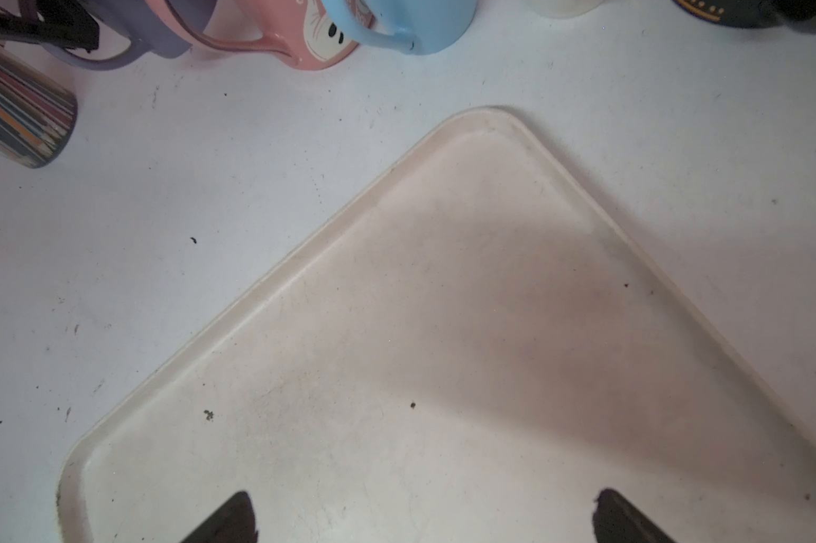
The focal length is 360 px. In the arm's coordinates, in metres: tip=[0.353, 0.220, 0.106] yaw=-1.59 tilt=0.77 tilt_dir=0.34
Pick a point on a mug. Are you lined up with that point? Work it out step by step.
Mug: at (426, 19)
Going straight down, the gripper lands at: (471, 459)
Error right in the picture ≈ -0.012 m
Error up in the picture ≈ 0.228 m
Picture right, in the arm's axes = (cos(yaw), sin(yaw)) = (cos(-1.59), sin(-1.59)) = (-0.019, -1.000)
Picture up, in the arm's axes = (-sin(yaw), cos(yaw)) = (1.000, -0.019)
Move = error right × picture right + error up × picture up = -0.012 × (-0.019, -1.000) + 0.228 × (1.000, -0.019) = (0.228, 0.008) m
Goal = tip + move = (0.353, 0.220) + (0.228, 0.008) = (0.581, 0.228) m
Distance to move = √(0.228² + 0.008²) = 0.228 m
Lined up (within 0.02 m)? 0.228 ≥ 0.02, so no
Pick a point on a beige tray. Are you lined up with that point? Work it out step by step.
Beige tray: at (465, 367)
Going straight down, the gripper lands at: (471, 459)
Error right in the picture ≈ -0.002 m
Error up in the picture ≈ 0.042 m
Picture right, in the arm's axes = (cos(yaw), sin(yaw)) = (cos(-1.59), sin(-1.59)) = (-0.019, -1.000)
Picture up, in the arm's axes = (-sin(yaw), cos(yaw)) = (1.000, -0.019)
Move = error right × picture right + error up × picture up = -0.002 × (-0.019, -1.000) + 0.042 × (1.000, -0.019) = (0.042, 0.001) m
Goal = tip + move = (0.353, 0.220) + (0.042, 0.001) = (0.395, 0.221) m
Distance to move = √(0.042² + 0.001²) = 0.042 m
Lined up (within 0.02 m)? 0.042 ≥ 0.02, so no
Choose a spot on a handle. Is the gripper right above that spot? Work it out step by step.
Handle: at (398, 41)
Going straight down, the gripper lands at: (471, 459)
Error right in the picture ≈ -0.029 m
Error up in the picture ≈ 0.218 m
Picture right, in the arm's axes = (cos(yaw), sin(yaw)) = (cos(-1.59), sin(-1.59)) = (-0.019, -1.000)
Picture up, in the arm's axes = (-sin(yaw), cos(yaw)) = (1.000, -0.019)
Move = error right × picture right + error up × picture up = -0.029 × (-0.019, -1.000) + 0.218 × (1.000, -0.019) = (0.219, 0.025) m
Goal = tip + move = (0.353, 0.220) + (0.219, 0.025) = (0.572, 0.245) m
Distance to move = √(0.219² + 0.025²) = 0.220 m
Lined up (within 0.02 m)? 0.220 ≥ 0.02, so no
